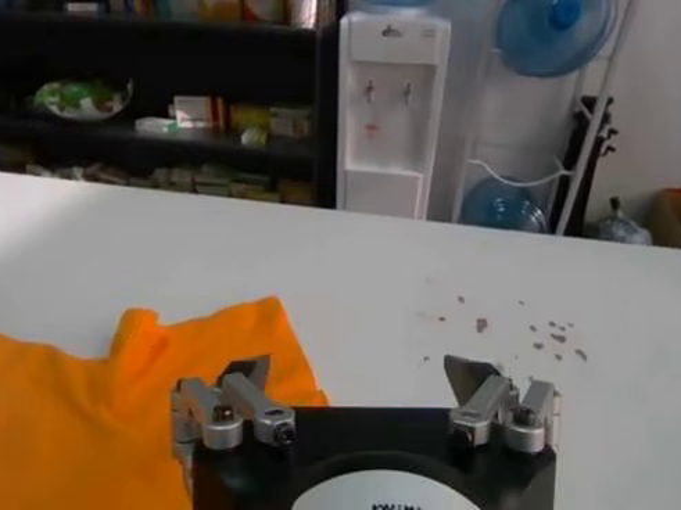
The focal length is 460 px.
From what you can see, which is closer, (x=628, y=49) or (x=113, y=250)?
(x=113, y=250)

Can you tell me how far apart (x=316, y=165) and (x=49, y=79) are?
4.046 feet

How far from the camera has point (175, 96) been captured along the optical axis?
5.869ft

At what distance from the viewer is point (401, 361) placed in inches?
12.18

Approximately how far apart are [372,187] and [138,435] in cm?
128.1

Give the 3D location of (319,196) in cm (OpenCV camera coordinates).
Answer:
(-7.7, -21.5, 166.3)

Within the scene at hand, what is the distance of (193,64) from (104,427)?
1.712 m

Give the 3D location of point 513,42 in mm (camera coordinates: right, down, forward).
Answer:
(456, -560, 1194)

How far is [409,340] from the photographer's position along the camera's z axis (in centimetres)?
32.6

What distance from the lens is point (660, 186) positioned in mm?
1689

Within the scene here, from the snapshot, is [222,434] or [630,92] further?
[630,92]

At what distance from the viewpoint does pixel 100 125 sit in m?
1.716

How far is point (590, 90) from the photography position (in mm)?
1526

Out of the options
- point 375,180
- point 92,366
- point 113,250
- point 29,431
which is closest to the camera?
point 29,431

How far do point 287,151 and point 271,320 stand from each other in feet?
4.293

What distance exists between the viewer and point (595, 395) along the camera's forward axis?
0.288 meters

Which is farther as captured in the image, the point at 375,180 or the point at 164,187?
the point at 164,187

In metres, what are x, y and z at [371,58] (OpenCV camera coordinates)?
(0.083, -0.538, 1.246)

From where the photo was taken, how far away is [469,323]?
1.122 feet

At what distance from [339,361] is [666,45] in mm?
1710

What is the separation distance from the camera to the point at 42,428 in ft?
0.848

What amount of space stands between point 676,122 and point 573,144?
374mm

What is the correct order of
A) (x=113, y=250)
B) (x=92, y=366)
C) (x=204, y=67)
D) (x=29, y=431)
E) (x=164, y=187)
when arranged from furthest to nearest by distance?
(x=164, y=187) > (x=204, y=67) > (x=113, y=250) > (x=92, y=366) > (x=29, y=431)
